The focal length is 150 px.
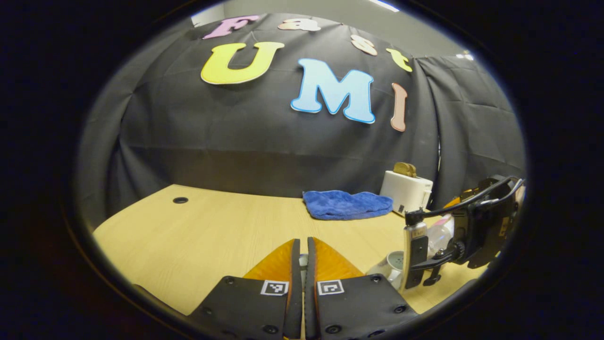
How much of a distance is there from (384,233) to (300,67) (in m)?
0.746

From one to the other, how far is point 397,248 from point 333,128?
50.6 centimetres

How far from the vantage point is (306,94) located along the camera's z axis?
0.503 metres

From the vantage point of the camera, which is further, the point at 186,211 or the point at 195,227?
the point at 186,211

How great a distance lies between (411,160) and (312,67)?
744 millimetres

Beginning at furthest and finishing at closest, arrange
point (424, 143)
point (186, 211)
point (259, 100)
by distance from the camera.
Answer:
point (424, 143), point (259, 100), point (186, 211)

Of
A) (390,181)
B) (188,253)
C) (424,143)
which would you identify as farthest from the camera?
(424,143)

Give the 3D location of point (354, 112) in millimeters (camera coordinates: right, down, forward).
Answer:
(220, -301, 546)

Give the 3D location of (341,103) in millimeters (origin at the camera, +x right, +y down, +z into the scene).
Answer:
(164, -338, 531)

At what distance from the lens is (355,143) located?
58.2 centimetres

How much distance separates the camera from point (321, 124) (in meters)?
0.538

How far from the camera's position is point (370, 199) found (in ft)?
1.824

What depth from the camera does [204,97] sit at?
40.9 centimetres

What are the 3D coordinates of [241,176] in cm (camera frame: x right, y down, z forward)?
(-22.1, -0.1, 52.9)

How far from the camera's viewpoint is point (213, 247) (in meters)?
0.220

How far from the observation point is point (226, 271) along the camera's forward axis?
168 millimetres

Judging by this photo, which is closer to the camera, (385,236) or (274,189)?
(385,236)

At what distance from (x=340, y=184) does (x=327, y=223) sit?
0.252m

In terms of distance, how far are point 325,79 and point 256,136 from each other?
0.391m

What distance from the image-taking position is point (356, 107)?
54.3 cm

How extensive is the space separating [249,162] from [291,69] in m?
0.466

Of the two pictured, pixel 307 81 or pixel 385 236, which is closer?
pixel 385 236

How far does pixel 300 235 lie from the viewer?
0.324 m
